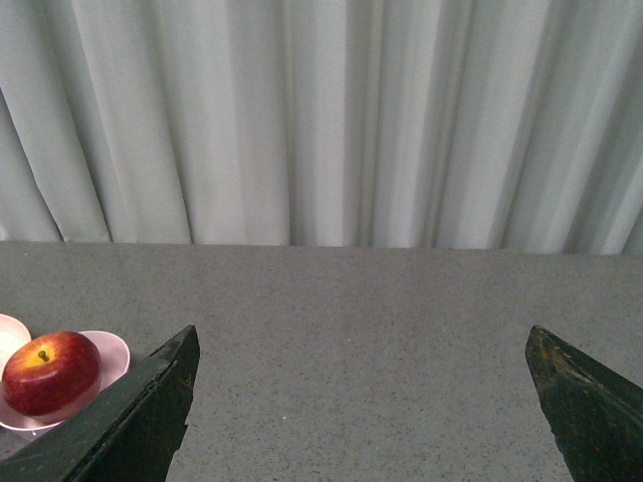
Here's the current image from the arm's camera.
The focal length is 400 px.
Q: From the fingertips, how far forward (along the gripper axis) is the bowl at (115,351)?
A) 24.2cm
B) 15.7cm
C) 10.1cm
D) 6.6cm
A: A) 24.2cm
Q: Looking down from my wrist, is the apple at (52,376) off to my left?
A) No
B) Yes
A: B) Yes
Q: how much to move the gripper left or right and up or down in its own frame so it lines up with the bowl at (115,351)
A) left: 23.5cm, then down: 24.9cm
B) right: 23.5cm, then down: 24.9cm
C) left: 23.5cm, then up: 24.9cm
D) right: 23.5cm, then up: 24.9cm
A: A) left: 23.5cm, then down: 24.9cm
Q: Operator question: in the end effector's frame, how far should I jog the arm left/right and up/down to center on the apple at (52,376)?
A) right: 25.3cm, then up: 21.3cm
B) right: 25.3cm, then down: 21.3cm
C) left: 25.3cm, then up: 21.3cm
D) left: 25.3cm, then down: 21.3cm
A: D) left: 25.3cm, then down: 21.3cm
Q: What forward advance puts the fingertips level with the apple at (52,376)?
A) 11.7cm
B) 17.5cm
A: B) 17.5cm
